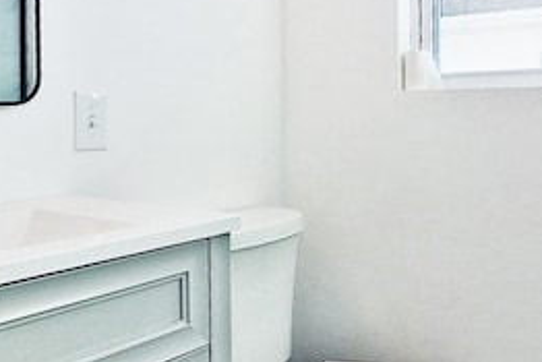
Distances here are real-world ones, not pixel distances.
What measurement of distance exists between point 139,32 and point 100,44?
0.37ft

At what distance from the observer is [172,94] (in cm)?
158

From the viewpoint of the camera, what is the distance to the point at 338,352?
1844mm

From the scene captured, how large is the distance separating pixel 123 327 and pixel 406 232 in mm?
948

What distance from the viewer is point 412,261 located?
1.69 m

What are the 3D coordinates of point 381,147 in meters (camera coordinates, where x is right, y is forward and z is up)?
(0.30, 1.72, 0.09)

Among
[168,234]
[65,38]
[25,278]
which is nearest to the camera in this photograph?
[25,278]

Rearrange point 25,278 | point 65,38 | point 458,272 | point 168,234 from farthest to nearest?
point 458,272, point 65,38, point 168,234, point 25,278

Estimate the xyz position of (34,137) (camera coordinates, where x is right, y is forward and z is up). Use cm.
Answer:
(-47, 133, 9)

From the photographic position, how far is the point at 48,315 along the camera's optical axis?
2.76 ft

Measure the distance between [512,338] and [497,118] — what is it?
0.53 meters

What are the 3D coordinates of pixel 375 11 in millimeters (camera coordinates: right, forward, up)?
(281, 1701, 454)

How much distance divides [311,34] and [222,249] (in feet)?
3.12

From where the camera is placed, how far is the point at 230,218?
1.07m

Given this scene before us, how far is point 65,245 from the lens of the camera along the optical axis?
2.82 ft

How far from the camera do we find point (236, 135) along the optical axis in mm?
1766

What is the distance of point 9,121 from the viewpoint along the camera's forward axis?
1.30 meters

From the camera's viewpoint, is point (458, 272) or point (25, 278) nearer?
point (25, 278)

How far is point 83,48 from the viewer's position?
140cm

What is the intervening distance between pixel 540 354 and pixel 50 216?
1.13 metres

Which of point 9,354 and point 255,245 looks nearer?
point 9,354

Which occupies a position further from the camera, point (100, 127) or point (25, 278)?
point (100, 127)

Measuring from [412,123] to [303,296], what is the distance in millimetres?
605
